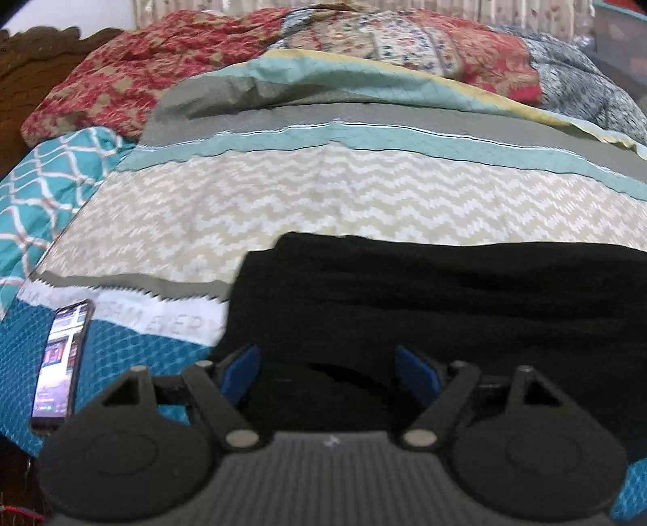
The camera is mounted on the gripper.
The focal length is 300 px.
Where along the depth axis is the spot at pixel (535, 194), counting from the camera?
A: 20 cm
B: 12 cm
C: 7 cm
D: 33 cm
D
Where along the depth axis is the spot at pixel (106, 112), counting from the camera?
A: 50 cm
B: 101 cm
A
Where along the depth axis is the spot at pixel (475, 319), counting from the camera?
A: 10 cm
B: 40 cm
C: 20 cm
C
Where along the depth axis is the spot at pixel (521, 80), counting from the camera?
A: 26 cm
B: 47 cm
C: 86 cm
B
